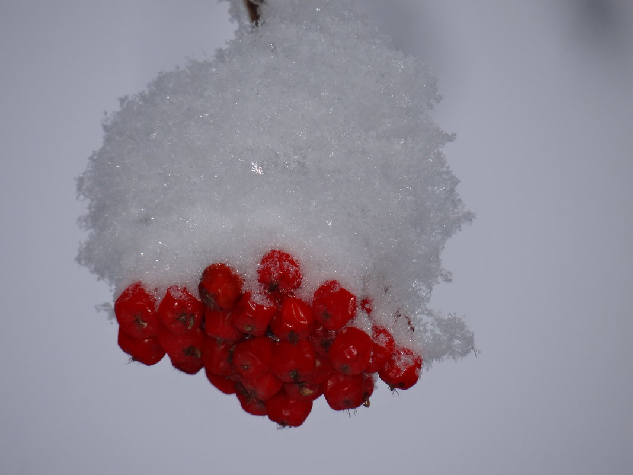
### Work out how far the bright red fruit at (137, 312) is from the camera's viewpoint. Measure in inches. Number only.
5.6

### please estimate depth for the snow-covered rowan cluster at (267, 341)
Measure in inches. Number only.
5.7

